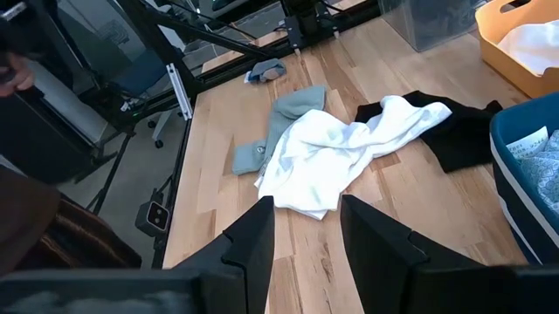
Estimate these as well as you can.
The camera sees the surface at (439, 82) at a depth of 48.4 centimetres.
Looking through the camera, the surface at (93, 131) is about 288.2 centimetres away.
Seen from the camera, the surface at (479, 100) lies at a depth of 42.8 centimetres.
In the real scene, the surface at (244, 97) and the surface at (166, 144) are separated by 188.8 centimetres, point to point.
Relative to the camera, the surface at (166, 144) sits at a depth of 236.3 centimetres.
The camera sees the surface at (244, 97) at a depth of 69.9 centimetres.
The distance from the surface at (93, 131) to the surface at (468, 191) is 336.1 centimetres.
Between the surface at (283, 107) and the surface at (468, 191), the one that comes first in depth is the surface at (468, 191).
